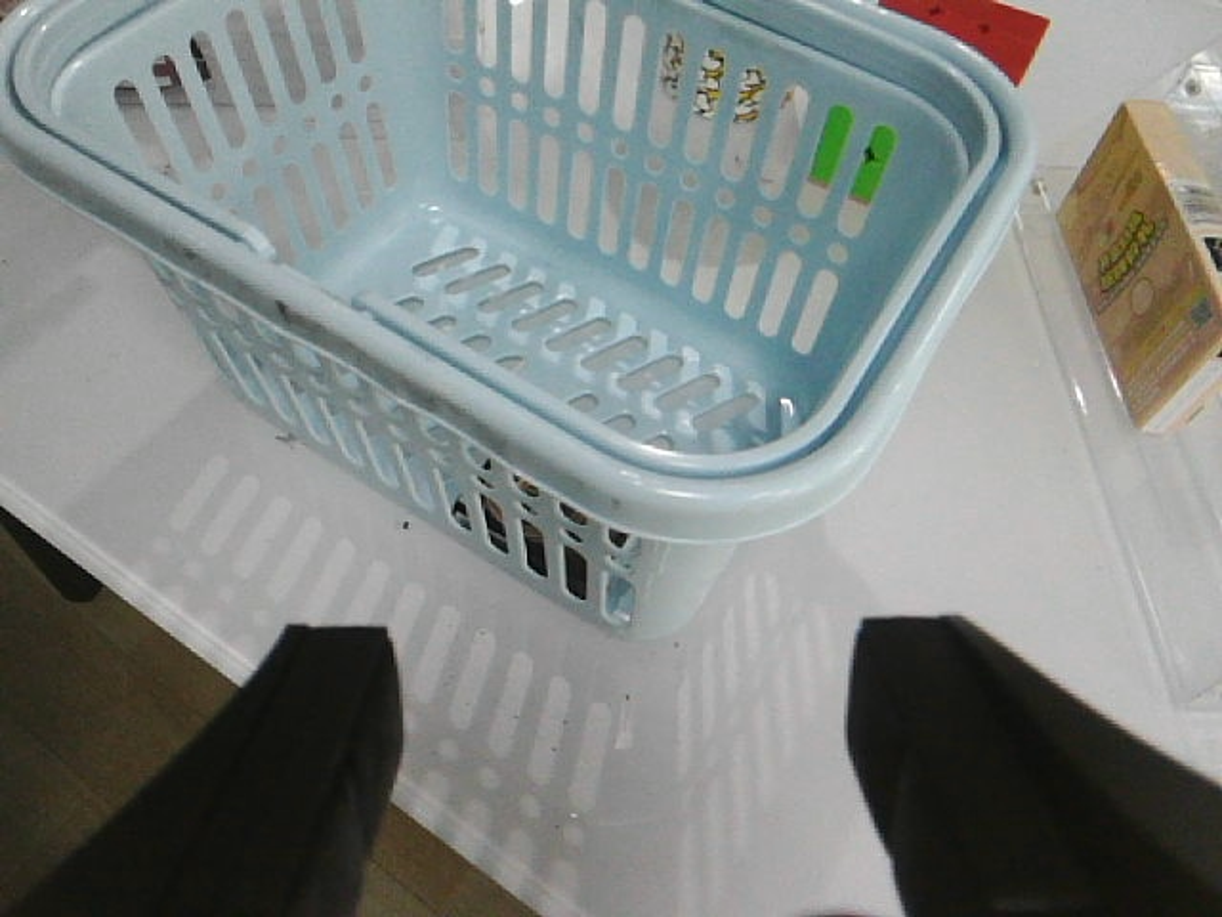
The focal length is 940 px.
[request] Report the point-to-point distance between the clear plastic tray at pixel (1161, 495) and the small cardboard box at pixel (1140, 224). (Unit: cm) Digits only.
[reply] 13.7
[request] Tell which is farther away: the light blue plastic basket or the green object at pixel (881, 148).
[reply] light blue plastic basket
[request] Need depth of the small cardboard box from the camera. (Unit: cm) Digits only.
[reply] 47.9
